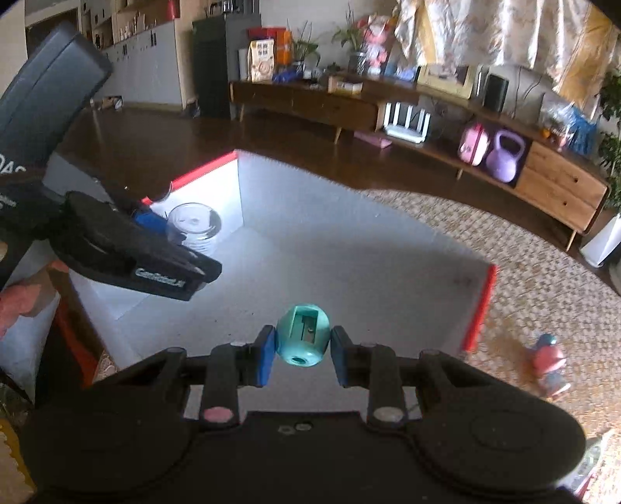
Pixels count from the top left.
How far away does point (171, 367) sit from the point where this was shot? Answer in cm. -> Point (171, 367) sits about 7.6 centimetres away.
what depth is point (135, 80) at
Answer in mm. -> Around 2436 millimetres.
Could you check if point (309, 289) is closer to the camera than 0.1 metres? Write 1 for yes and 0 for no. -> 0
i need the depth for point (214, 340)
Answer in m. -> That's 0.251 metres.
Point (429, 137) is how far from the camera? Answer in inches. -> I'd say 60.0 inches.
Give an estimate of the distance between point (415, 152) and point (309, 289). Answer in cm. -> Straight line: 177.9 centimetres.
